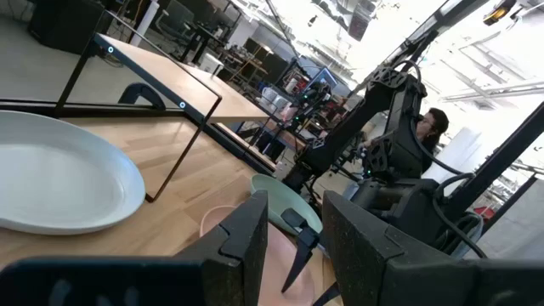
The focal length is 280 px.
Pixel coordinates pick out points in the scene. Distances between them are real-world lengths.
Operator: distance the point at <512, 213> and the point at <500, 62>
Robot: 2.05 meters
Operator: Tell me the distance from the viewpoint to the point at <48, 52>.
Robot: 2.67 meters
Operator: Would you say the point at <495, 217> sits under 4.7 meters away from the camera?
Robot: yes
Operator: I'm trying to tell which is farther from the camera, the point at <360, 116> or the point at <500, 62>.
Robot: the point at <500, 62>
Operator: Given the point at <512, 213> and the point at <466, 112>, return the one farther from the camera.
Robot: the point at <466, 112>
Operator: Under 2 meters from the camera, the point at <377, 35>?
Robot: no
Operator: What's the spatial distance between the point at <48, 52> and the point at <377, 35>?
Robot: 4.05 meters
